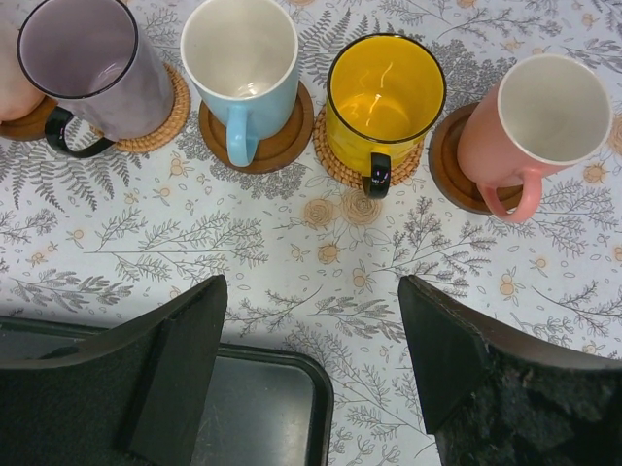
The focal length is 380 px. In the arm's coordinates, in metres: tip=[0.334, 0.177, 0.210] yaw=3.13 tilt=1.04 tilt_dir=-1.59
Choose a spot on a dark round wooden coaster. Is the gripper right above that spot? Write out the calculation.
Dark round wooden coaster: pixel (34, 124)
Going straight down, the gripper lands at: (313, 293)
Offset right in the image: about -0.262 m
Offset up in the image: about 0.156 m
Image right, in the arm's axes = (cos(yaw), sin(yaw)) = (cos(3.13), sin(3.13)) = (-1.000, 0.012)
Image up, in the arm's axes = (-sin(yaw), cos(yaw)) = (-0.012, -1.000)
Move = offset right * image right + offset up * image up = -0.262 * (-1.000, 0.012) + 0.156 * (-0.012, -1.000) = (0.260, -0.159) m
New position = tip + move = (0.334, 0.177) + (0.260, -0.159) = (0.594, 0.018) m
Length of the move = sqrt(0.260^2 + (-0.159)^2) = 0.305 m
Lined up (within 0.02 m)? 0.305 >= 0.02, so no
